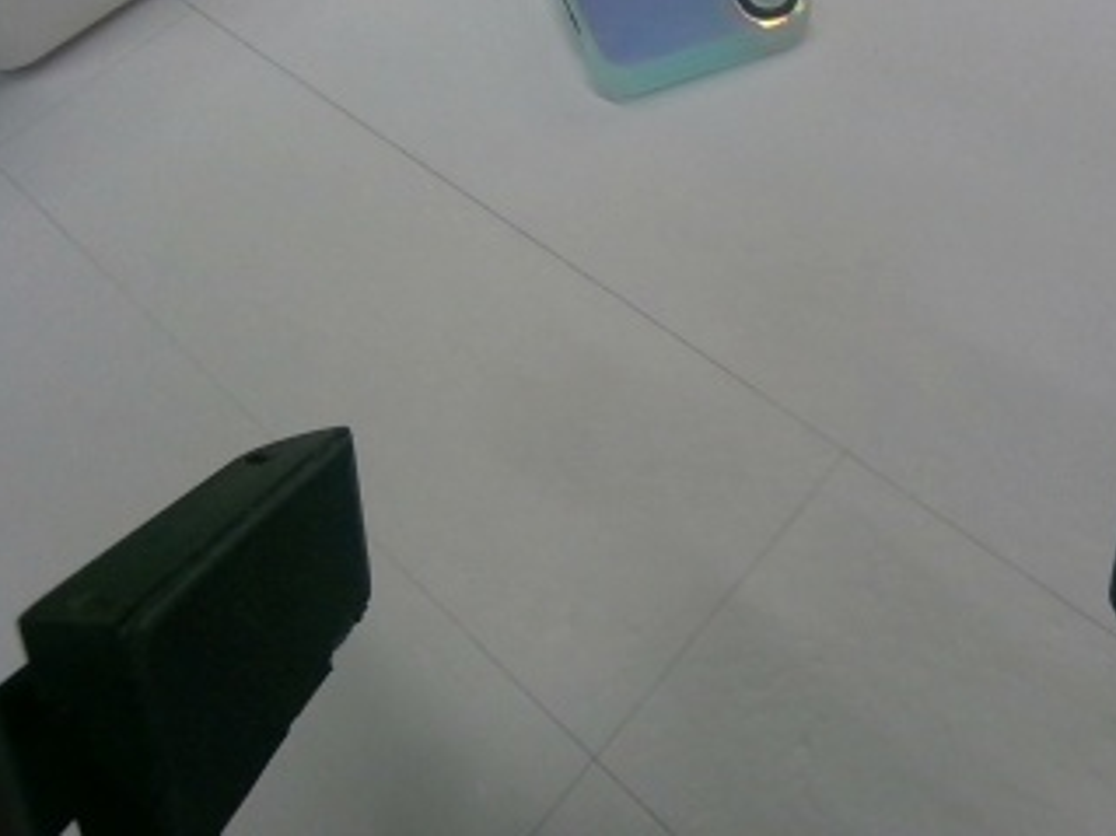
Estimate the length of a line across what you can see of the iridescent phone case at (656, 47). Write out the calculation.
Actual size ≈ 6.7 cm
Edge pixels: (582, 47), (785, 47)
Size in the image = 785 - 582 = 203 px
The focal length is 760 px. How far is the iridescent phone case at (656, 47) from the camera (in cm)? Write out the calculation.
Distance from the camera = focal length × actual size / size in the image = 760 × 6.7 / 203 = 25.1 cm
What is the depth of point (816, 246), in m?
0.215
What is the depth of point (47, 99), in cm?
28.0
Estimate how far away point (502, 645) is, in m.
0.177
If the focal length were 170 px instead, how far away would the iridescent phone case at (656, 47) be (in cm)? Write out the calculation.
Distance from the camera = focal length × actual size / size in the image = 170 × 6.7 / 203 = 5.6 cm
